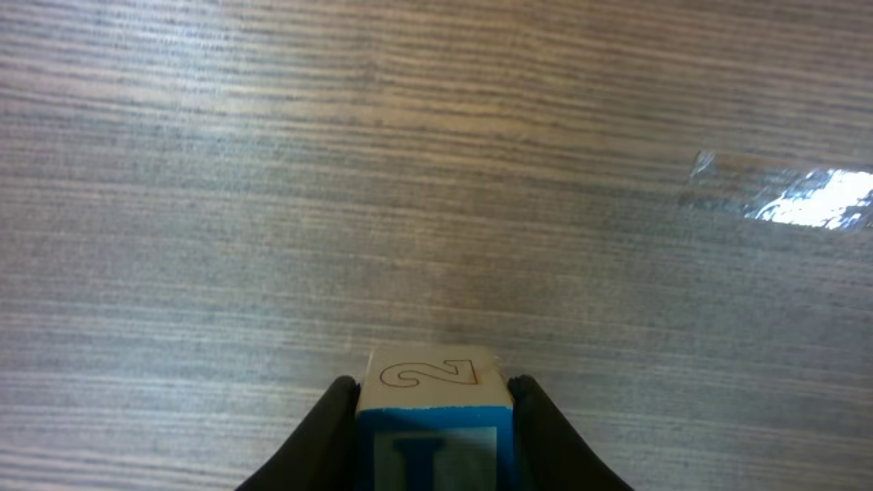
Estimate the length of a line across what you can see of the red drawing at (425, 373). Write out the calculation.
True size ≈ 2.0 cm
Opposite edges: (379, 375), (473, 371)
Size in the image = √((473 - 379)² + (375 - 371)²) = 94 px
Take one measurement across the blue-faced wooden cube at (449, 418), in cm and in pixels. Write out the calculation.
True size ≈ 2.8 cm
Opposite edges: (358, 418), (512, 418)
Size in the image = 512 - 358 = 154 px
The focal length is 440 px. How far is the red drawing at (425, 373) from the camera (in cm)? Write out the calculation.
Distance from the camera = focal length × true size / size in the image = 440 × 2.0 / 94 = 9.4 cm
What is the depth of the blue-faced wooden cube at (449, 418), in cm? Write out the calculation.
Distance from the camera = focal length × true size / size in the image = 440 × 2.8 / 154 = 8.0 cm
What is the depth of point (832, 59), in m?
0.129
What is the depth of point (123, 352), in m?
0.148
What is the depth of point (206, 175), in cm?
13.4
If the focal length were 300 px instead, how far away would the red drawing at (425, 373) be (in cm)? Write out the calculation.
Distance from the camera = focal length × true size / size in the image = 300 × 2.0 / 94 = 6.4 cm
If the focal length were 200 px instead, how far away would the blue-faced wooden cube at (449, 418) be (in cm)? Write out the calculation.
Distance from the camera = focal length × true size / size in the image = 200 × 2.8 / 154 = 3.6 cm
